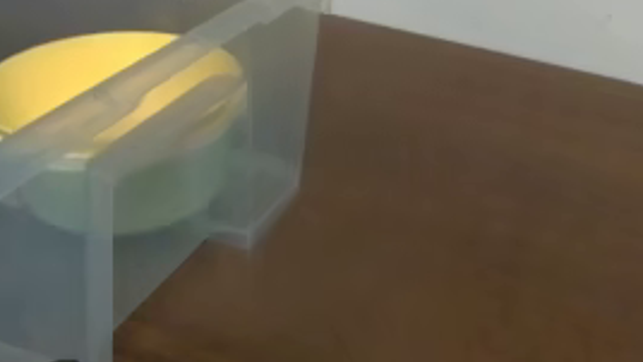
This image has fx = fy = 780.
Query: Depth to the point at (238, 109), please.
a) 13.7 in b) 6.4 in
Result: a
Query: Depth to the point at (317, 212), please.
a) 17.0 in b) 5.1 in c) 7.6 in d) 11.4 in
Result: a
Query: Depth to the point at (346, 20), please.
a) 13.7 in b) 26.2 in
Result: b
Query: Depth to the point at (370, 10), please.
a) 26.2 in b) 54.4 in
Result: a
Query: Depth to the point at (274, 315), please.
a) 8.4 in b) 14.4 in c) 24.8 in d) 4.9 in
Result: b
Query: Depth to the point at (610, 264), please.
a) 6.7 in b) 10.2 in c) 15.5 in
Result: c
